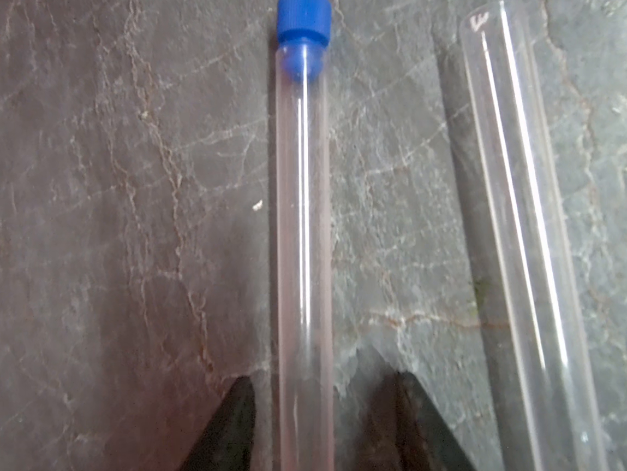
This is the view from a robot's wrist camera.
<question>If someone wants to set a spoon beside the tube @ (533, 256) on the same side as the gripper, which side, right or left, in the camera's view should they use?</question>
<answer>Left</answer>
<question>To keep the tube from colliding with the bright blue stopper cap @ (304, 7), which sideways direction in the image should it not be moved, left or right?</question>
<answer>Left</answer>
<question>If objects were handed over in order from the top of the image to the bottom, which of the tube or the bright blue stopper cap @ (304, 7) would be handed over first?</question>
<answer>The bright blue stopper cap</answer>
